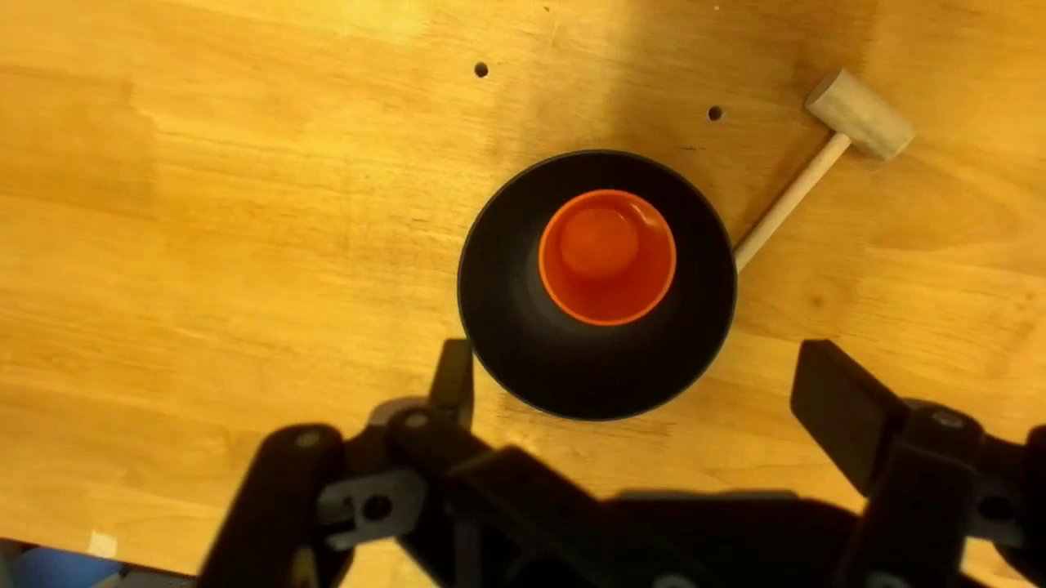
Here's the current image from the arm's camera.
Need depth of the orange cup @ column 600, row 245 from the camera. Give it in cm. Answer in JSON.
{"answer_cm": 42.7}
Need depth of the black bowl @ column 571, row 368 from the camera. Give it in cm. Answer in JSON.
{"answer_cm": 43.0}
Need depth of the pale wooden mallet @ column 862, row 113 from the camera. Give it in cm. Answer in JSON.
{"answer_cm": 36.9}
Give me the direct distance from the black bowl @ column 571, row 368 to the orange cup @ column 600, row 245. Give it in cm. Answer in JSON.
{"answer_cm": 9.1}
